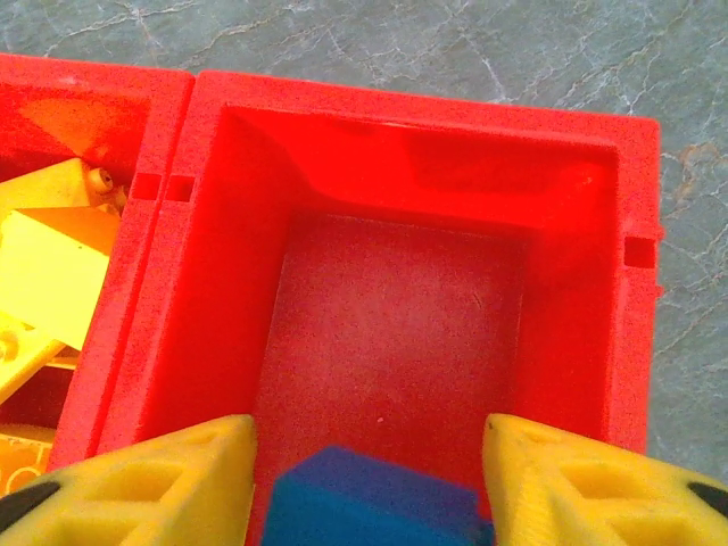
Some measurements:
### To reach the blue lego located at (357, 512), does the yellow brick located at (54, 249) need to go left or right, judging by the image?
right

### Looking from the yellow brick located at (54, 249) in the image, is the blue lego located at (357, 512) up or down?
down

